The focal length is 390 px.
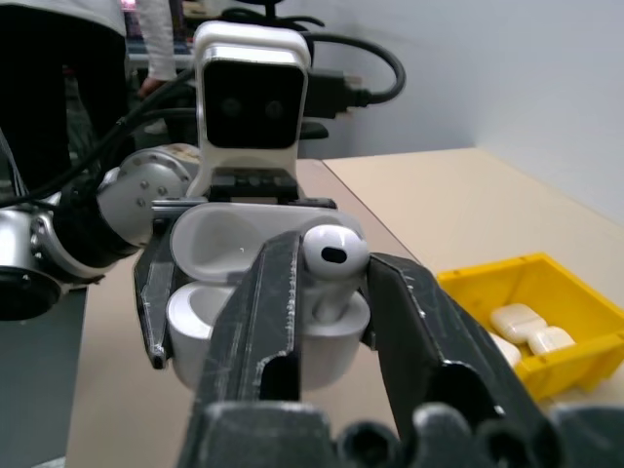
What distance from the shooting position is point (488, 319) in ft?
1.24

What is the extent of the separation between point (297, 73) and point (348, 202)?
0.47 metres

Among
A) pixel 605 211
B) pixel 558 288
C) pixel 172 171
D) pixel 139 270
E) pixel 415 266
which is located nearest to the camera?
pixel 415 266

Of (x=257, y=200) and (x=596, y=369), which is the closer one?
(x=257, y=200)

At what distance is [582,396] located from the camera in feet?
1.05

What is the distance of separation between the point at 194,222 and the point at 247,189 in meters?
0.04

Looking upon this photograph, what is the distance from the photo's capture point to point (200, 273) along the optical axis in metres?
0.12

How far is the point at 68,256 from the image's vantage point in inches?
9.97

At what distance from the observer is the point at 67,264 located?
0.837 feet

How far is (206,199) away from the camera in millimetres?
160

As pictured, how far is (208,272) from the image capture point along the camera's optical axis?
11.9 cm

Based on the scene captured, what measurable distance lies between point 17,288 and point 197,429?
0.856ft

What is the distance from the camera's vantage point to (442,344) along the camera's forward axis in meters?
0.06

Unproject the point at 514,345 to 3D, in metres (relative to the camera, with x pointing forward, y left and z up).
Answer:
(0.356, -0.192, -0.104)

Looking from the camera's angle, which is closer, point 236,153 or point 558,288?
point 236,153

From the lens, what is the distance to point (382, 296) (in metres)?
0.09

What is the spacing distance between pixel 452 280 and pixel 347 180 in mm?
368

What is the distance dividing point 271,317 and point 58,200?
0.25 metres

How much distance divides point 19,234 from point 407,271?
0.888 feet

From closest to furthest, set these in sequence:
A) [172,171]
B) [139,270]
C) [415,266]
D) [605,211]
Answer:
[415,266]
[139,270]
[172,171]
[605,211]

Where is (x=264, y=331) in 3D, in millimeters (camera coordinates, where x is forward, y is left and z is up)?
(60, 7, -15)

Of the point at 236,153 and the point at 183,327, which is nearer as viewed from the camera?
the point at 183,327

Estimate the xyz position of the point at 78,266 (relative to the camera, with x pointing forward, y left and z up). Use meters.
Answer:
(0.259, 0.155, -0.022)
